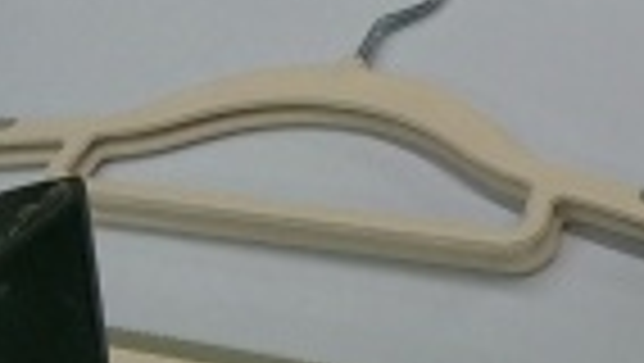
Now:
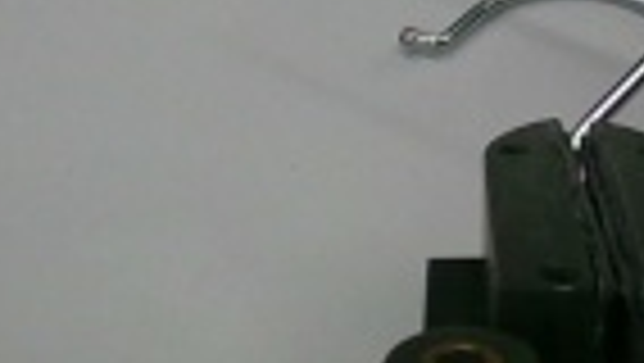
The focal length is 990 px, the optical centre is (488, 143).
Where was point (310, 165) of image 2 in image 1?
[268, 9]
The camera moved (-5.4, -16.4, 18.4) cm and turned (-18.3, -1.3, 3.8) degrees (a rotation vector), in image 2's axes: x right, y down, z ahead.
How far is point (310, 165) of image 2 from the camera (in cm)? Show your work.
Match in image 1: (268, 9)
Lens distortion: small
With the camera's turn undone = (268, 9) rotated by (18.3, 1.3, -3.8) degrees = (251, -322)
Parallax in y = -322 - 165 = -487 px
Pixels from centre = -322 - 143 = -465 px
Depth = (focal length × move down - pixels from centre × move ahead) / parallax = (990 × (-16.4) - (-465) × 18.4) / (-487) = (-16236 - (-8556)) / (-487) = -7680 / (-487) = 15.8 cm
